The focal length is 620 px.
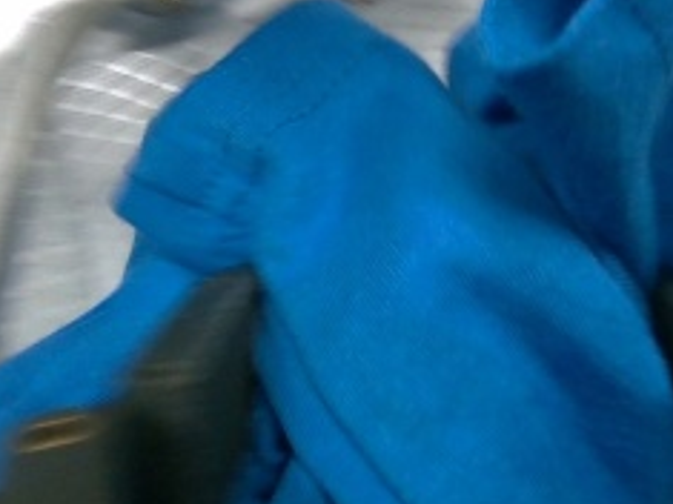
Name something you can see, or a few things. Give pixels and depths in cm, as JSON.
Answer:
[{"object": "blue cloth", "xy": [436, 296], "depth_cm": 8.3}]

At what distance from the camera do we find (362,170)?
0.306 feet

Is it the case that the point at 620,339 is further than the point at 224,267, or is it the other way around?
the point at 224,267

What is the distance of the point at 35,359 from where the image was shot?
101 mm

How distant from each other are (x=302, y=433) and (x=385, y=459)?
0.51 inches

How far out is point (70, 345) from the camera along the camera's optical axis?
0.332ft

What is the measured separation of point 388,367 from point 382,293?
0.010m

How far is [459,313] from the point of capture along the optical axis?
0.269 feet

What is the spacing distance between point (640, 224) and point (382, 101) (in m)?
0.042

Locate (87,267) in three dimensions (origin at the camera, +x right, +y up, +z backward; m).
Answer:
(-0.061, -0.004, -0.160)

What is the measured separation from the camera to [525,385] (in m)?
0.078

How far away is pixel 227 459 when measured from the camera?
8.1 cm

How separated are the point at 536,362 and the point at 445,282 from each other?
0.016 metres

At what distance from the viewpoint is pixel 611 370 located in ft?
0.247

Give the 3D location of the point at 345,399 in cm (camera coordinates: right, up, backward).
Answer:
(0.1, -2.0, -8.3)

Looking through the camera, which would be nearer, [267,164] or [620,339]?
[620,339]

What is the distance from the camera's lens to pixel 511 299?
0.265 feet

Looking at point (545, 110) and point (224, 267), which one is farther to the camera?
point (224, 267)
